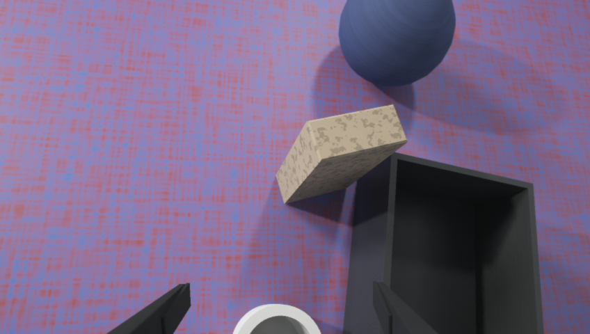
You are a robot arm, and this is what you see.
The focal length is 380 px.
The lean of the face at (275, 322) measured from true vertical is 90°.
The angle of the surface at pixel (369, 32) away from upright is 27°.
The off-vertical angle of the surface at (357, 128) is 90°.
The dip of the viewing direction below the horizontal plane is 68°.
